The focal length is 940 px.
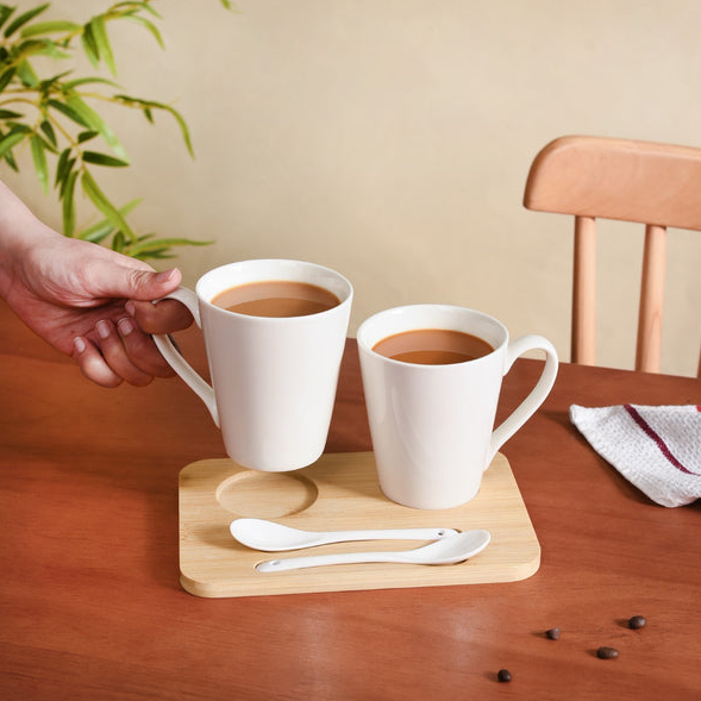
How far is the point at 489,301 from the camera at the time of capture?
2.18 m

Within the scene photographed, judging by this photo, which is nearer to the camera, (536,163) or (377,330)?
(377,330)

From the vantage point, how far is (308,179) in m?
2.13

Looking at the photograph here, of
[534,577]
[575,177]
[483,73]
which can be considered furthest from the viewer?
[483,73]

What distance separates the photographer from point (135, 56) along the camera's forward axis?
2.10 m

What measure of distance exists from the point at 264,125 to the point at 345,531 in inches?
59.0

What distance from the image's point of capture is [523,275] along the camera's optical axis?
83.4 inches

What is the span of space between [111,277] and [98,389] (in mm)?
162

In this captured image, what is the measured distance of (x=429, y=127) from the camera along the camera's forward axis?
202 cm

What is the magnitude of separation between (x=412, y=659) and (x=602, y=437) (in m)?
0.37

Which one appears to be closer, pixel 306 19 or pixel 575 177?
pixel 575 177

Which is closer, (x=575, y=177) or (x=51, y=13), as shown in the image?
(x=575, y=177)

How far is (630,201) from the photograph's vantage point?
117 cm

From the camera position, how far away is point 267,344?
71cm

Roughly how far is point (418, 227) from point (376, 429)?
1410 mm

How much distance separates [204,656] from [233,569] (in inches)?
3.4

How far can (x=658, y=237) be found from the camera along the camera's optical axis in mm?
1183

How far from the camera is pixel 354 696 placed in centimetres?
61

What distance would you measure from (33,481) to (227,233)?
142 cm

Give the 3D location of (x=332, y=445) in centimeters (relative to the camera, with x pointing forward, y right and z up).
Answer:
(92, -2, -9)

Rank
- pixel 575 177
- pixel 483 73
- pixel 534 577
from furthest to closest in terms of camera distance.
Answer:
1. pixel 483 73
2. pixel 575 177
3. pixel 534 577

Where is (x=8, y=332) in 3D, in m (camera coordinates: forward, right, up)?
(1.12, -0.41, 0.02)

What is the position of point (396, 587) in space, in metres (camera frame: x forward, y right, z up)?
(0.71, 0.04, -0.18)
